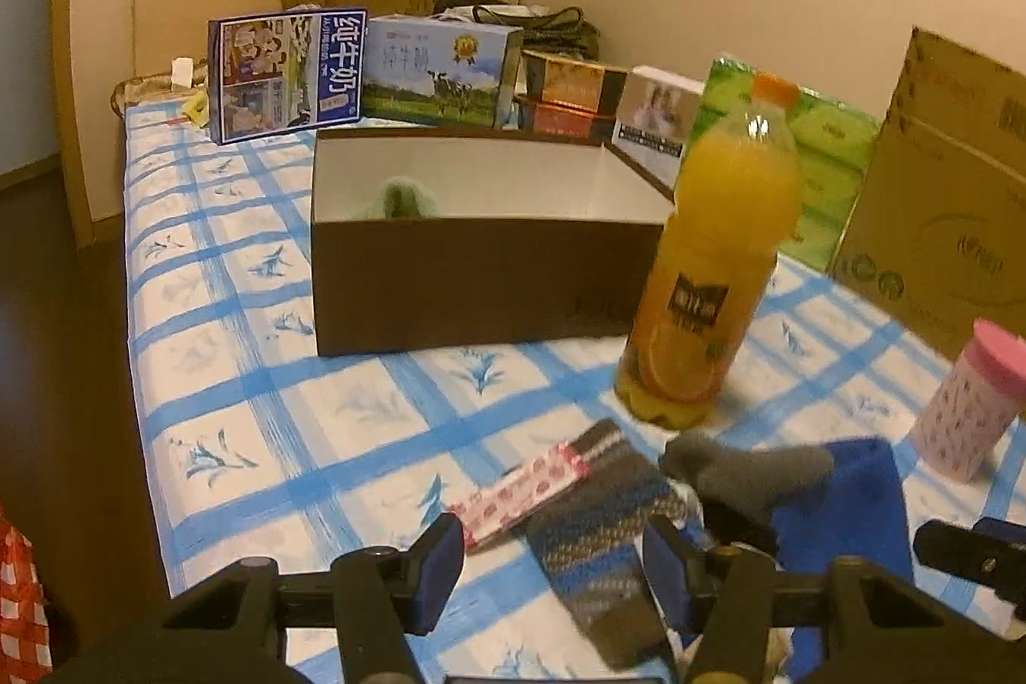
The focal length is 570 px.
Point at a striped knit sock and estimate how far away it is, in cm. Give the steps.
Location: (584, 532)
Edge pixels: (553, 588), (680, 500)
Size in the image = sqrt((680 - 553)**2 + (588 - 500)**2) = 155 px
Actual size ~ 9.2 cm
Depth = focal length * actual size / size in the image = 570 * 9.2 / 155 = 33.8 cm
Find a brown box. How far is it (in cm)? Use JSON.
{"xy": [542, 238], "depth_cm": 42.4}
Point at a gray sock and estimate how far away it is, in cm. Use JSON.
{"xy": [744, 481], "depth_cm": 32.5}
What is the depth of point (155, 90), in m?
1.019
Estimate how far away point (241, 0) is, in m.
1.134
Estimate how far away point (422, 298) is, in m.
0.424
